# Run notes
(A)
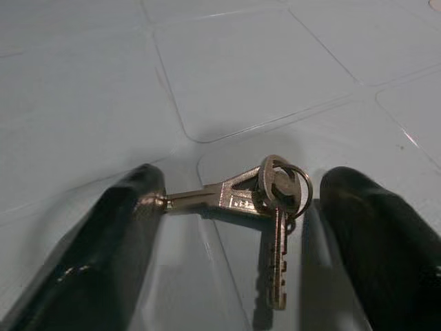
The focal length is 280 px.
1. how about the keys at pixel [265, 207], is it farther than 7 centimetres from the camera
Yes
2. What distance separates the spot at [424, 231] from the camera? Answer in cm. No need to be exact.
I'd estimate 6 centimetres.
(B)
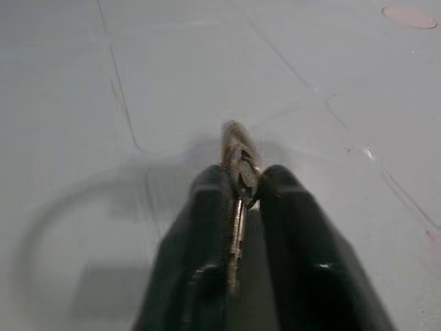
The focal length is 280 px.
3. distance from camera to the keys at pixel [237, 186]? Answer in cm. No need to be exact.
Depth: 10 centimetres.
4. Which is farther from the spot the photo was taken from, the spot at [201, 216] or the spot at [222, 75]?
The spot at [222, 75] is farther.
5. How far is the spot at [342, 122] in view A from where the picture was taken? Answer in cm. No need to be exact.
14 centimetres, roughly.
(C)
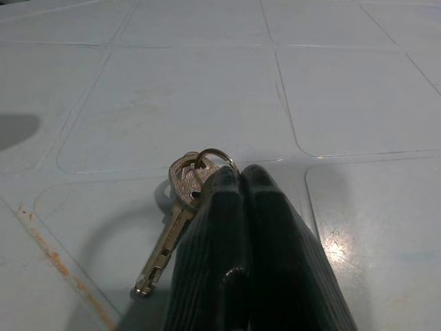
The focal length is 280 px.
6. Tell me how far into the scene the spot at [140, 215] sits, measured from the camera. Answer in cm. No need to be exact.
11 centimetres, roughly.
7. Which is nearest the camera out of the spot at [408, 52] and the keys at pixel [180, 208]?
Going with the keys at pixel [180, 208].
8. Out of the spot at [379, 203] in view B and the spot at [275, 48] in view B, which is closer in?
The spot at [379, 203] in view B, I think.
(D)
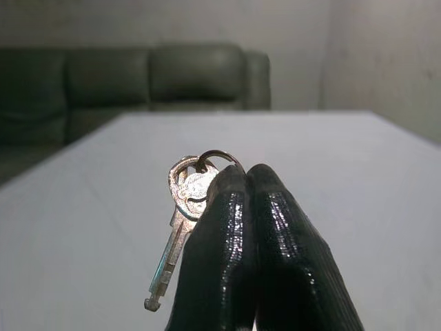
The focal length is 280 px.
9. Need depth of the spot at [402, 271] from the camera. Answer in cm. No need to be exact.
It's roughly 24 centimetres from the lens.
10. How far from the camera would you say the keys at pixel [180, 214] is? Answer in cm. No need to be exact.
Somewhere near 10 centimetres.
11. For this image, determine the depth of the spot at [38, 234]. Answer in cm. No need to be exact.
It's about 29 centimetres away.
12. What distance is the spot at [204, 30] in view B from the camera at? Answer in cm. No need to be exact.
That's 22 centimetres.
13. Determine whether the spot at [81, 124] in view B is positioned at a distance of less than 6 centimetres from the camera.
No
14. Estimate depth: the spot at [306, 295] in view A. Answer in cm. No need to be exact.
About 9 centimetres.
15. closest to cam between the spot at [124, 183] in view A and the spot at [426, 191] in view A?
It's the spot at [124, 183] in view A.
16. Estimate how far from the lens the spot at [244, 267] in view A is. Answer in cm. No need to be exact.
It's 9 centimetres away.
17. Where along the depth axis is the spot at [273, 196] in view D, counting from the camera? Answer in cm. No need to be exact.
Around 7 centimetres.
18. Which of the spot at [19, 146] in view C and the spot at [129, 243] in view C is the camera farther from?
The spot at [19, 146] in view C is the farther one.
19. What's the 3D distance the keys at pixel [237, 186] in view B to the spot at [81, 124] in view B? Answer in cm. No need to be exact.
That's roughly 9 centimetres.
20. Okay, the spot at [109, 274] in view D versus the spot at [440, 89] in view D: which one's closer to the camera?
Going with the spot at [109, 274] in view D.
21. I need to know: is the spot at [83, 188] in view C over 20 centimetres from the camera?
No
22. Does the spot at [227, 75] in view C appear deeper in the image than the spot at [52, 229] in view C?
Yes
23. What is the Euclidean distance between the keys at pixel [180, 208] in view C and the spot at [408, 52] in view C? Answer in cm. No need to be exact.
Somewhere around 23 centimetres.
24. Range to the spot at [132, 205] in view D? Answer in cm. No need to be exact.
Roughly 34 centimetres from the viewpoint.
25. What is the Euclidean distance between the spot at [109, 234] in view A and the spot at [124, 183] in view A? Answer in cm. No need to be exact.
It comes to 2 centimetres.
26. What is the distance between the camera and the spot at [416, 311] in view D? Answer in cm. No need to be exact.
Roughly 20 centimetres.
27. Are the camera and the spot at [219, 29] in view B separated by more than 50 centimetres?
No
